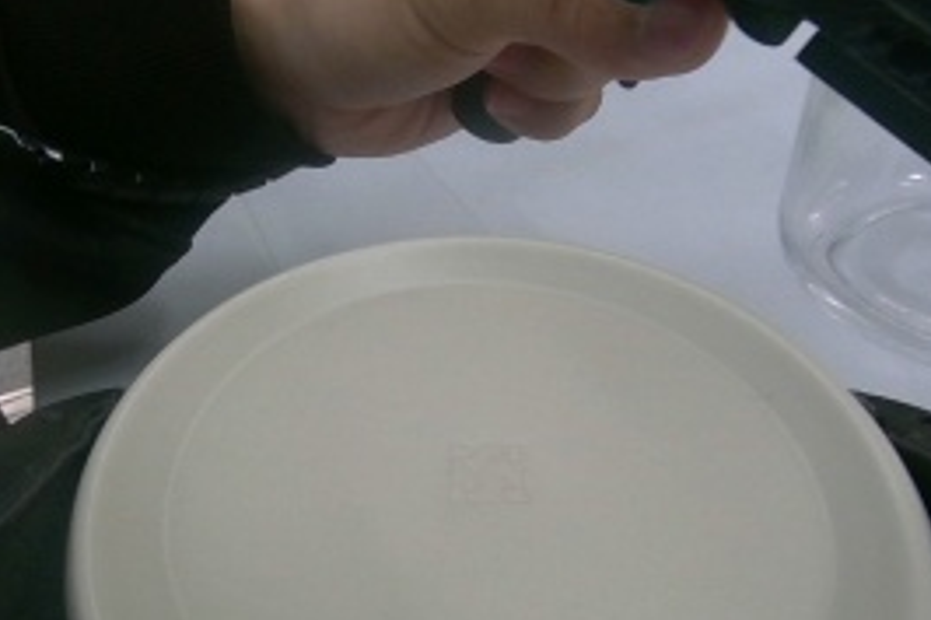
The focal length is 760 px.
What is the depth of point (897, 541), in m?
0.065
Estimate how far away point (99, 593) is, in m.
0.062
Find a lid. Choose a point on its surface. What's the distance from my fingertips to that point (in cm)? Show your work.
Where the fingertips would meet: at (461, 425), depth ≈ 11.2 cm
Lid: at (502, 541), depth ≈ 6.8 cm
Ahead = object depth − fingertip depth = 6.8 − 11.2 = -4.4 cm
Right of the fingertips ≈ 0.0 cm
Down from the fingertips ≈ 0.8 cm
Straight-line distance = √(ahead² + right² + down²) = √((-4.4)² + 0.0² + 0.8²) = 4.5 cm
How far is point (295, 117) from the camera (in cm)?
21.2
